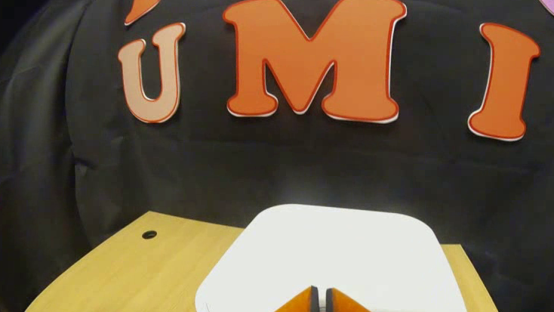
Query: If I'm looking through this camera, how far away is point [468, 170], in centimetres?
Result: ~40.4 cm
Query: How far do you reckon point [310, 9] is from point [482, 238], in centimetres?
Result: ~76.4 cm
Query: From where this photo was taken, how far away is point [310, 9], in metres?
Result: ~0.383 m
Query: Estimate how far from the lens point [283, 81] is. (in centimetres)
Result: ~46.9 cm
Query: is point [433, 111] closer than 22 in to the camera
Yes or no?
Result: yes
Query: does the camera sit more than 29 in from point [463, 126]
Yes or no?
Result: no
